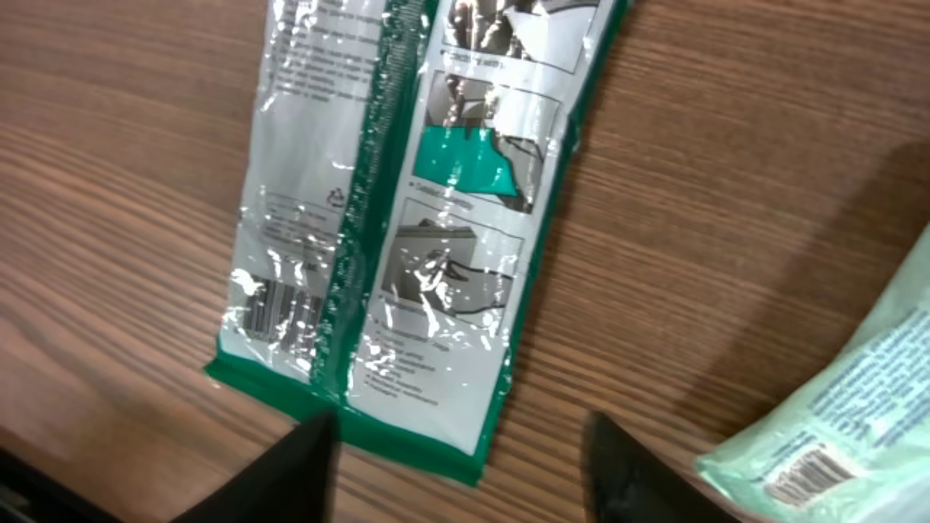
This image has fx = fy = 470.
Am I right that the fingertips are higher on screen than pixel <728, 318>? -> no
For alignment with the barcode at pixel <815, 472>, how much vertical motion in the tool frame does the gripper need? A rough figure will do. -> 45 millimeters down
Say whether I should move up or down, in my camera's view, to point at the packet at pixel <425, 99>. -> up
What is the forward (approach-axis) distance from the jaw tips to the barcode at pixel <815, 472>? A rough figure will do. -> about 30 millimeters
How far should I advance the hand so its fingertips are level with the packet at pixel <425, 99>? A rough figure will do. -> about 106 millimeters
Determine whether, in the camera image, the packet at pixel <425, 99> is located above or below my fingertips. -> above
